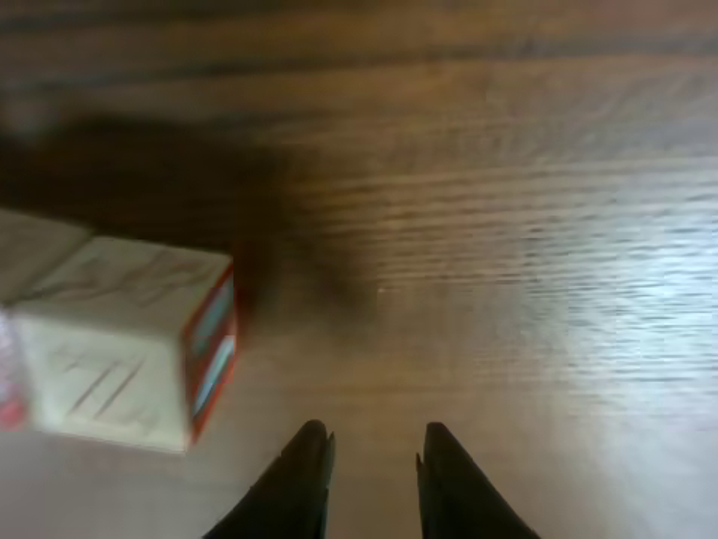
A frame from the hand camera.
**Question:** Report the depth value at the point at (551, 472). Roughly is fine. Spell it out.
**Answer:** One hundred thirty-five millimetres.

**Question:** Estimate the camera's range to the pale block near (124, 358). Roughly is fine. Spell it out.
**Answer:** Eighty-four millimetres.

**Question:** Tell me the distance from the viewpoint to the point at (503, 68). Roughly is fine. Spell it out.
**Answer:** Eighty-three millimetres.

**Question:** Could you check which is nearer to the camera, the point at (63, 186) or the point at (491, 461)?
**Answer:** The point at (63, 186).

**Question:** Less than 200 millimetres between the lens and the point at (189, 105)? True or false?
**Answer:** True.

